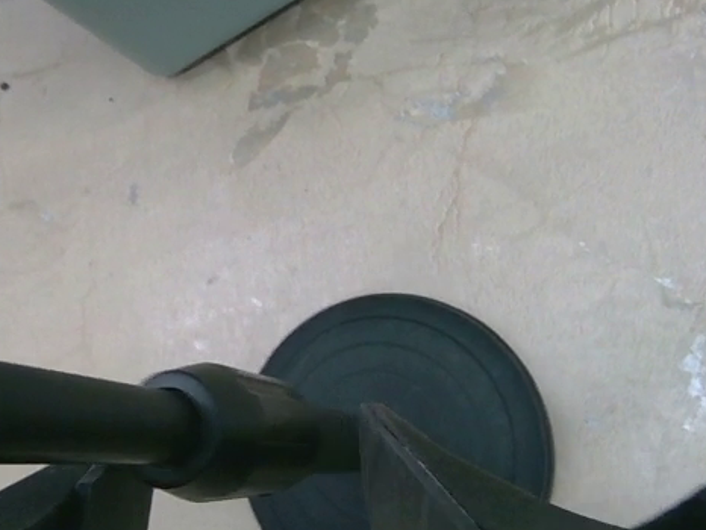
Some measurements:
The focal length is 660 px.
[request] Figure out the distance from the fingertips to the black hub. (in cm)
[reply] Approximately 10.0 cm.
